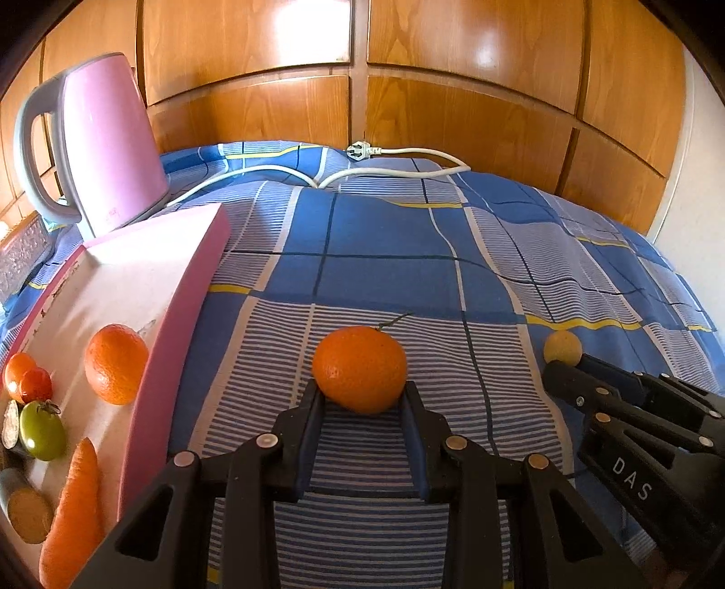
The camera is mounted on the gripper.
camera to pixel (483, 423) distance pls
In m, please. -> ~0.115 metres.
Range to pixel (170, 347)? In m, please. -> ~0.109 metres.
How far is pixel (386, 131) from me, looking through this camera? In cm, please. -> ~35.6 centimetres.
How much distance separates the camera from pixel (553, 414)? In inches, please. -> ~4.6 inches.
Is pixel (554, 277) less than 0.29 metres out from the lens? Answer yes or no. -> Yes.
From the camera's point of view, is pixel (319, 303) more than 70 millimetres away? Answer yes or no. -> Yes.
